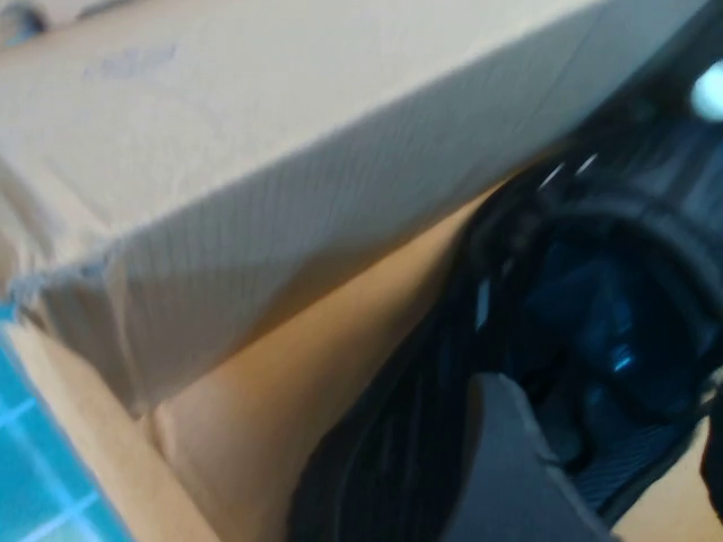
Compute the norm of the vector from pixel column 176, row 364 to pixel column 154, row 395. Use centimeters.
Roughly 2.1 centimeters.
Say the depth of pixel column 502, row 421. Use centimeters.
It's 9.1 centimeters away.
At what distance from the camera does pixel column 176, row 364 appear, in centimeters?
About 21.8 centimeters.
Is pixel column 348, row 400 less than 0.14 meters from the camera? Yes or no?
no
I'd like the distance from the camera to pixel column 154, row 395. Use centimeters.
23.1 centimeters or so.
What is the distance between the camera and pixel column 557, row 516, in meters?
The camera is 0.067 meters from pixel column 557, row 516.
